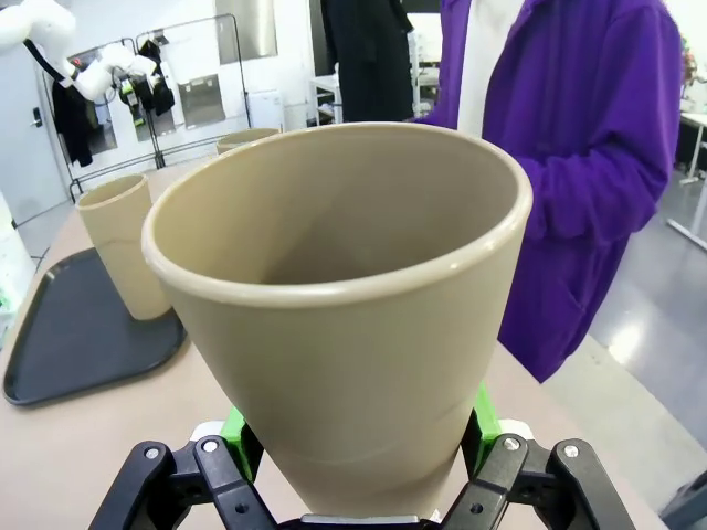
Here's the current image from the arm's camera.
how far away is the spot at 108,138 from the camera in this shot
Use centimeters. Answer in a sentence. From where the picture was taken, the spot at 108,138 is about 323.7 cm away.
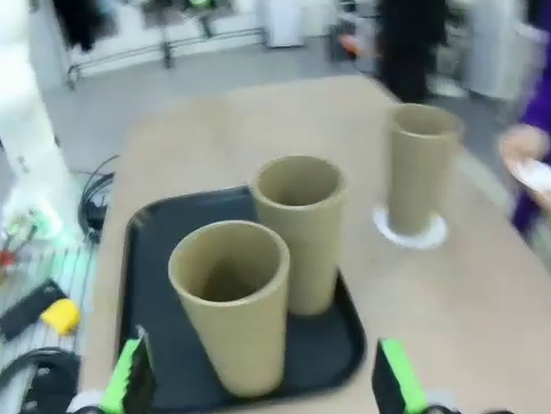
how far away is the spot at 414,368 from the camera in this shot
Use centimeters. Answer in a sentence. From where the picture was taken, the spot at 414,368 is about 37.9 cm away.
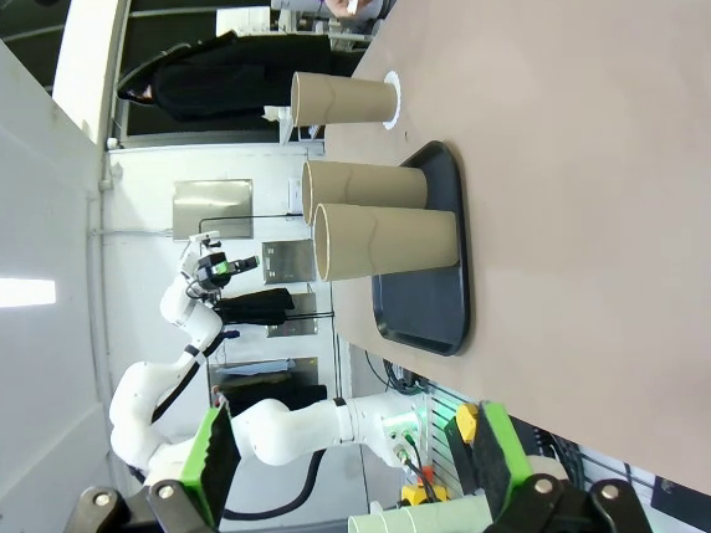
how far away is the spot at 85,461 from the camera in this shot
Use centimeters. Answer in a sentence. From where the picture was taken, the spot at 85,461 is about 293.6 cm away.
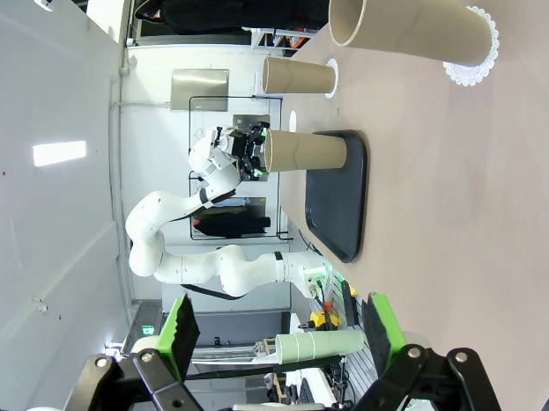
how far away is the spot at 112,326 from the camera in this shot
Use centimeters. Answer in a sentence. From where the picture was taken, the spot at 112,326 is about 356.6 cm away.
